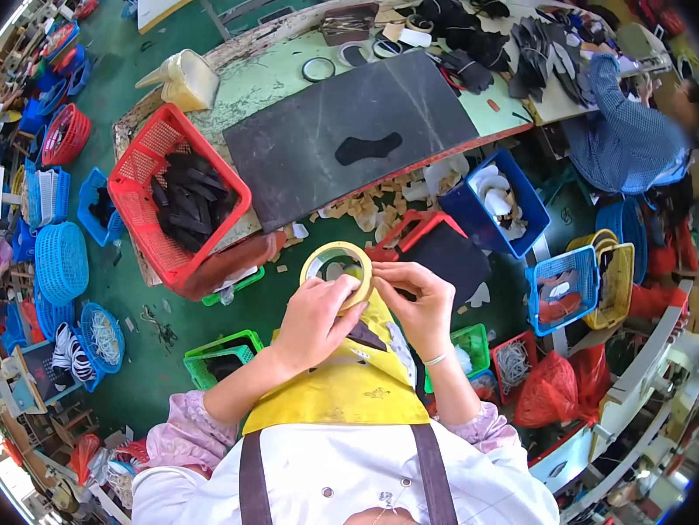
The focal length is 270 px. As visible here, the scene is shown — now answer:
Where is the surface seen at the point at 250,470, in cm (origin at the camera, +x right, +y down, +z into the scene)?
(-8.0, 17.3, 16.1)

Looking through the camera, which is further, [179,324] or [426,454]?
[179,324]

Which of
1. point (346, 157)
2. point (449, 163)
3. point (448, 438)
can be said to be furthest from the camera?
point (449, 163)

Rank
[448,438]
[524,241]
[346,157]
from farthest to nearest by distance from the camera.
1. [524,241]
2. [346,157]
3. [448,438]

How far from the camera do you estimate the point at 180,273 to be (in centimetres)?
51.0

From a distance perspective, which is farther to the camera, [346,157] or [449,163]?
[449,163]

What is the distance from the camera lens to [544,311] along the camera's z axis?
110.0 centimetres

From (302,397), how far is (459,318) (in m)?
1.38

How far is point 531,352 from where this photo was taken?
4.314 feet

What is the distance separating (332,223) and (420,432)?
1.22 metres

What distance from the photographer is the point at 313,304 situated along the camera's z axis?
0.920 ft

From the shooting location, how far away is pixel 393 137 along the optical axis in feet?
1.92

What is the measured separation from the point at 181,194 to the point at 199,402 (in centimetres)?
50.0

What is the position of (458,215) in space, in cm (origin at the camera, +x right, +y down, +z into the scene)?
(55.0, -23.1, 126.6)

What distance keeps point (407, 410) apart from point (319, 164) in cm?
52.5

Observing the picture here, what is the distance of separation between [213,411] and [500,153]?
4.063ft

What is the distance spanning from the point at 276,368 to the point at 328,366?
73mm

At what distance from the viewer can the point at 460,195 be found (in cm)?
106.3

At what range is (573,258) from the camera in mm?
1125

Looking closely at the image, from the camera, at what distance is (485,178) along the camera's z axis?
0.98m

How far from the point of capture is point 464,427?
30.9cm

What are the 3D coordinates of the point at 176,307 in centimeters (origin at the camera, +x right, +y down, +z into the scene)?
(-106.9, 28.5, 139.7)
